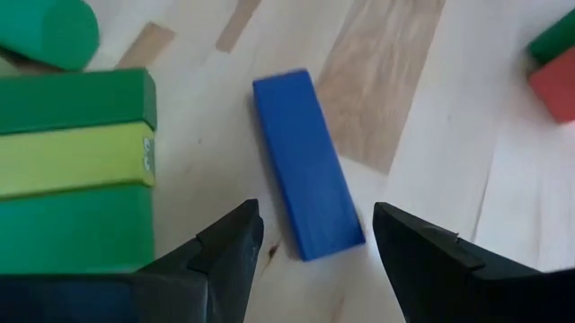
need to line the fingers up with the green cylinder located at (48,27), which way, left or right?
left
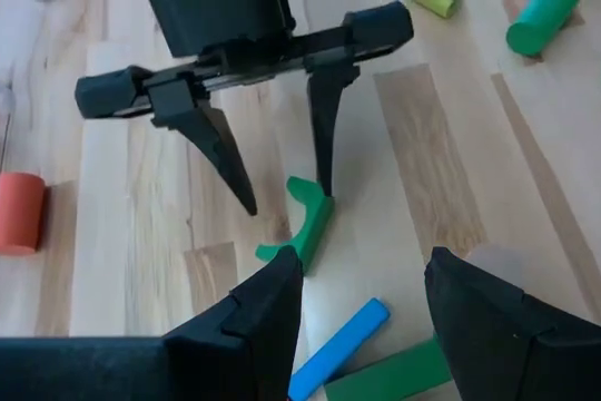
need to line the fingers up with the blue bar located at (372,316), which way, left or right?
right
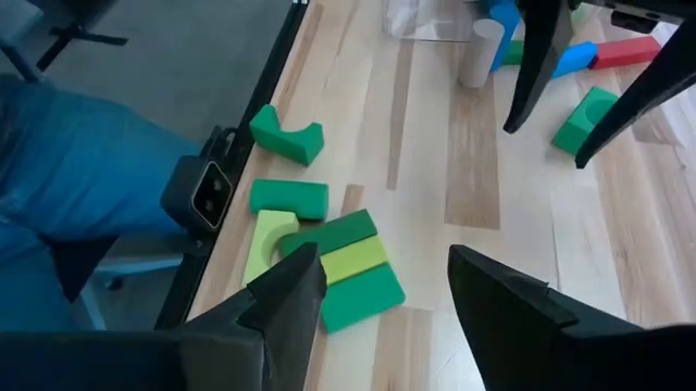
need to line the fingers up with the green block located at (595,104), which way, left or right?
right
